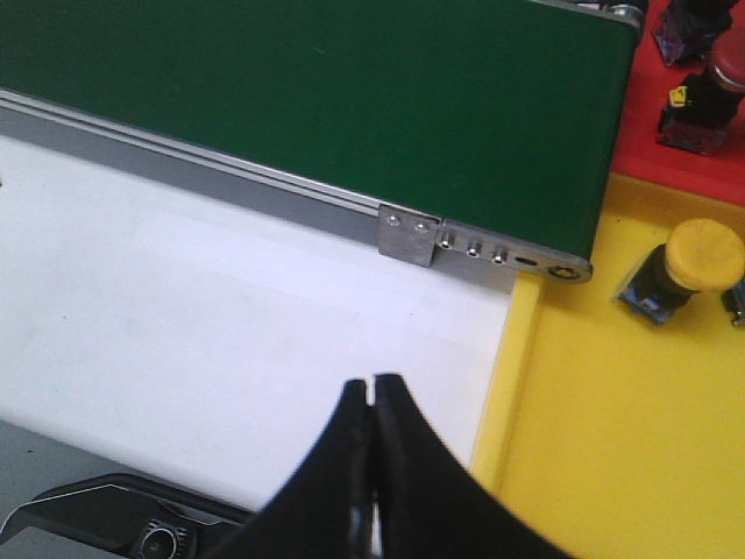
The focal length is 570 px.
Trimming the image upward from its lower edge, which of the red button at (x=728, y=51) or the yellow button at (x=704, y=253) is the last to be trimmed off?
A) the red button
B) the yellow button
A)
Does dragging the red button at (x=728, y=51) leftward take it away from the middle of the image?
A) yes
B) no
B)
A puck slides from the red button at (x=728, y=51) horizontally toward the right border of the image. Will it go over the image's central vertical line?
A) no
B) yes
A)
